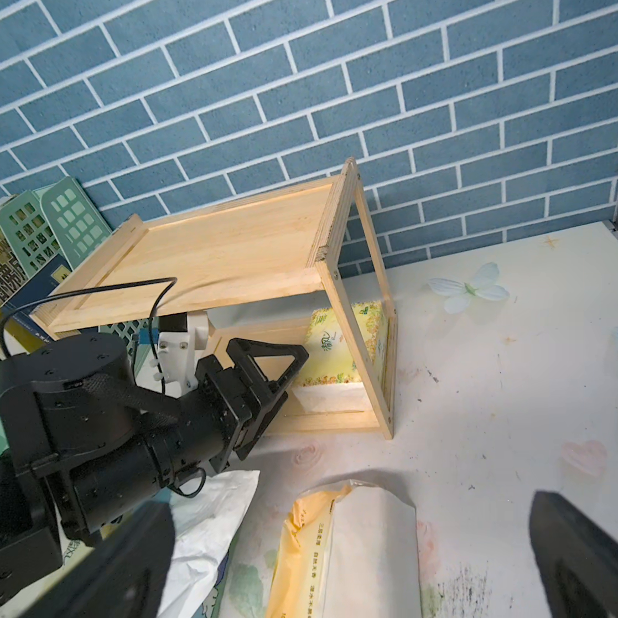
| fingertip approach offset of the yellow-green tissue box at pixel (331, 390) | 25.9 cm |
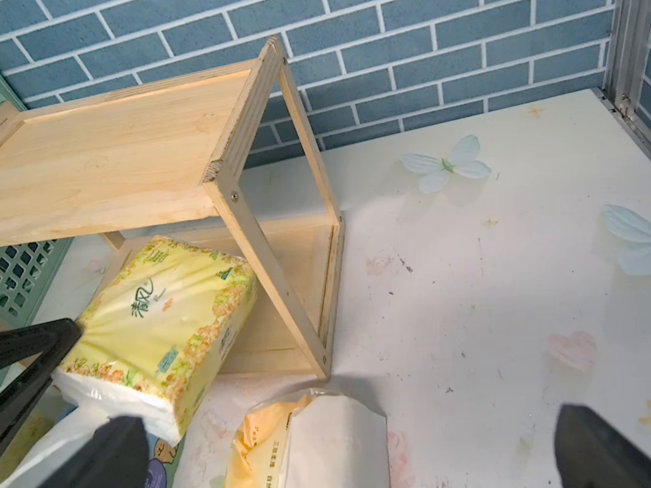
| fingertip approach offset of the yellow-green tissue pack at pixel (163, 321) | 16.2 cm |
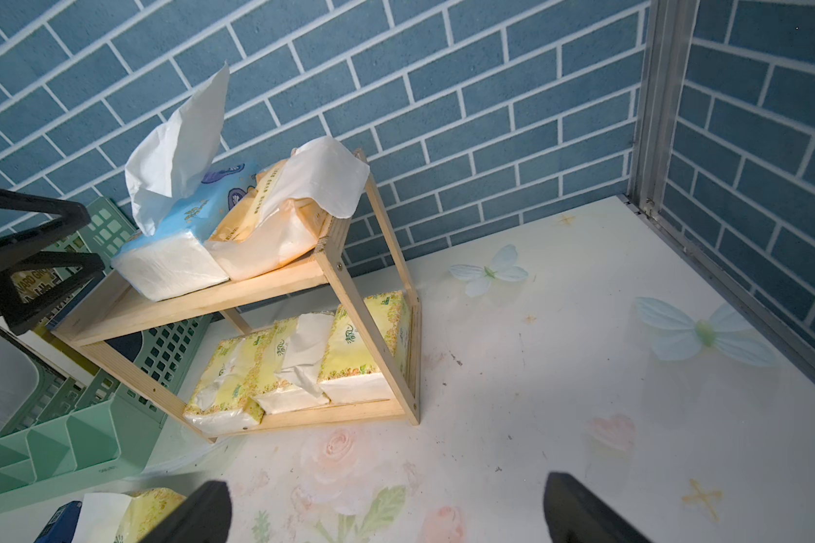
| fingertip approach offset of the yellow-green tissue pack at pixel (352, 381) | 22.7 cm |
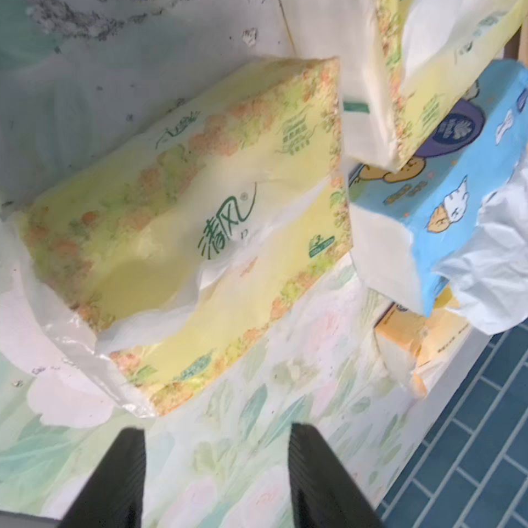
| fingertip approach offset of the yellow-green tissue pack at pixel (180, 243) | 4.3 cm |
